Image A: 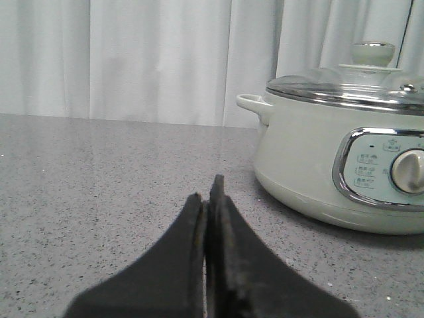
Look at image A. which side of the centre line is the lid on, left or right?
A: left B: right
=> B
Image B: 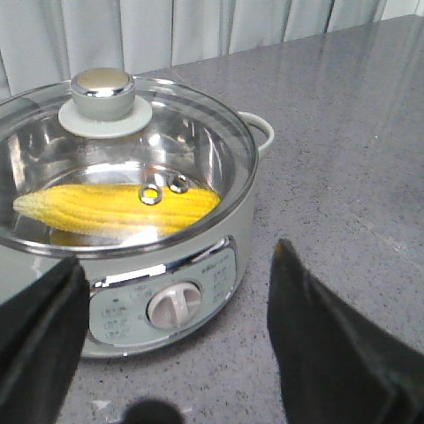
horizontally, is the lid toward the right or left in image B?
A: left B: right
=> A
